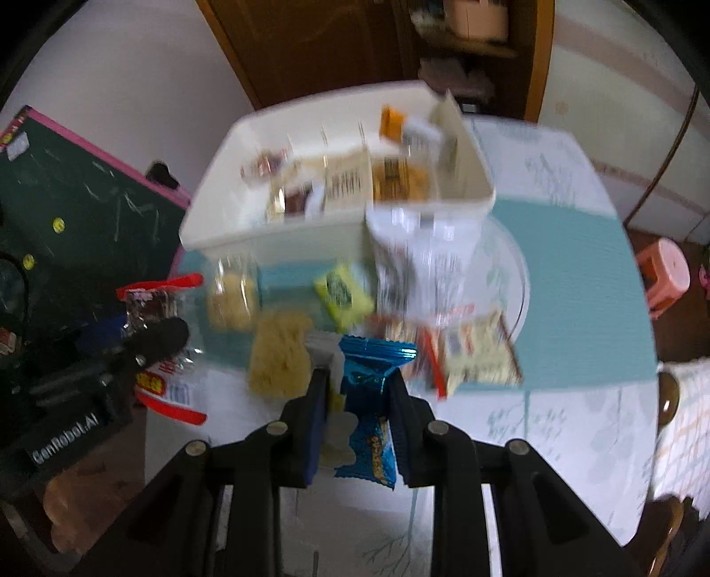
the surface at [380, 523] distance from viewpoint (mm)	182
lens-to-surface at [158, 274] distance (mm)	490
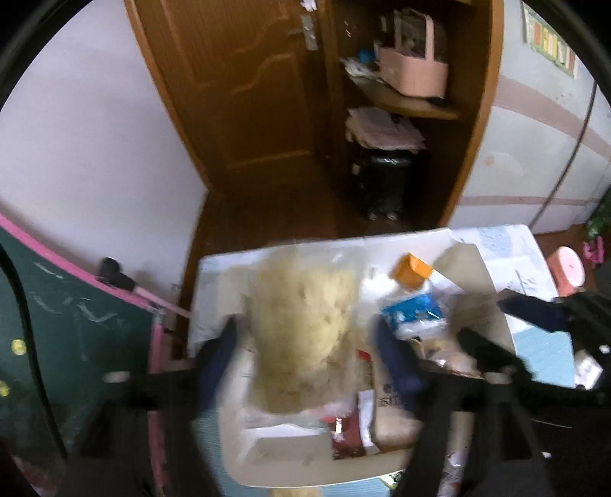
the surface at [313, 135] distance from viewpoint (mm)	1164
lens-to-surface at [206, 99] distance (mm)	907
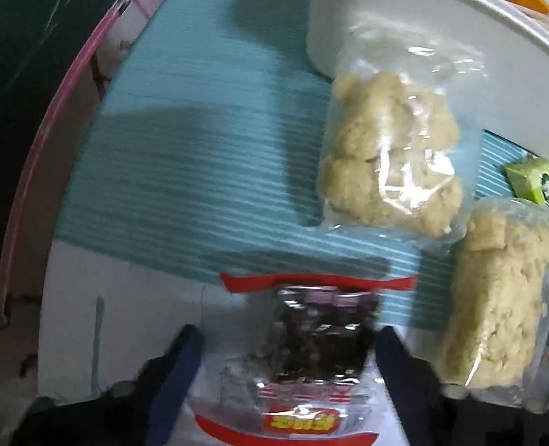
the surface at [137, 334] distance from viewpoint (mm)	108
lens-to-surface at [66, 316] distance (mm)	107
